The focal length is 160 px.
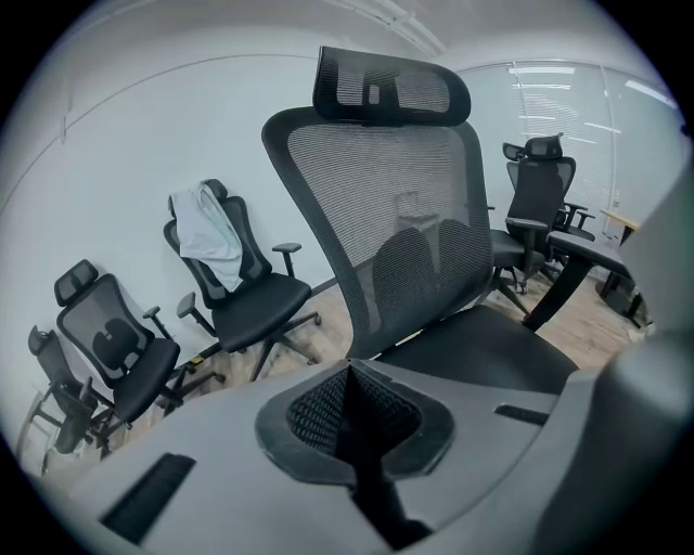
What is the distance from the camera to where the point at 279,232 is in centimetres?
112.5

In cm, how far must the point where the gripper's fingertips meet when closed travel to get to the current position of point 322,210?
22.1

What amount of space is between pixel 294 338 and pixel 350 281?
975mm

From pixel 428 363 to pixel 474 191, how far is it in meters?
0.452

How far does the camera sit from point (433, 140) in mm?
273

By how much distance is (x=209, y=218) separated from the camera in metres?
0.731

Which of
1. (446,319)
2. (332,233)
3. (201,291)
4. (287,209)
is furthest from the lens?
(287,209)

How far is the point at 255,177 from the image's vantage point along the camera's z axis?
35.73 inches

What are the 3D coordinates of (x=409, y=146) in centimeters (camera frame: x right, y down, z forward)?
(12.7, -27.4, 26.6)

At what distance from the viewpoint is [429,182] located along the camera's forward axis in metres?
0.292

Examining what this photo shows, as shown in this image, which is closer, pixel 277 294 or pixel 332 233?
pixel 332 233

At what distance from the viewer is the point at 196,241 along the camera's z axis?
0.682 metres

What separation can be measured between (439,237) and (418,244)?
6.3cm

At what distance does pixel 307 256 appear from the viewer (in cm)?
131.7

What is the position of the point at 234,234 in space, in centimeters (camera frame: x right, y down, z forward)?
(-66.3, -27.8, 84.5)

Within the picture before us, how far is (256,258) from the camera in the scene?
3.195 feet

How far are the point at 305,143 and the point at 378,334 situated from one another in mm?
376

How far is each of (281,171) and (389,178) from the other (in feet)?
0.623

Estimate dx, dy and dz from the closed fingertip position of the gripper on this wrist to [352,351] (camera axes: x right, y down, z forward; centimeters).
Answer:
(0.5, 9.2, 21.2)

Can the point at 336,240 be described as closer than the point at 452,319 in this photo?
Yes

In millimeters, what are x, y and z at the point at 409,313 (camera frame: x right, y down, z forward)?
(138, 71, 344)

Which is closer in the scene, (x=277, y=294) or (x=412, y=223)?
(x=412, y=223)

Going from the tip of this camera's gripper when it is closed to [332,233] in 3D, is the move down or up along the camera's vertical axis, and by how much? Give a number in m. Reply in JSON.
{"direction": "up", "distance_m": 0.131}

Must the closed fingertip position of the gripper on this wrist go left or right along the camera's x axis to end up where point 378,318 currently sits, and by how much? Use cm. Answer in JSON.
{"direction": "right", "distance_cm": 5.5}

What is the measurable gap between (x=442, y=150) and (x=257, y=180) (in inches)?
43.53

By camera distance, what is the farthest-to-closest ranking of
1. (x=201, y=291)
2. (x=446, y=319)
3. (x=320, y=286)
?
(x=320, y=286) → (x=201, y=291) → (x=446, y=319)

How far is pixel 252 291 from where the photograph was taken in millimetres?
908
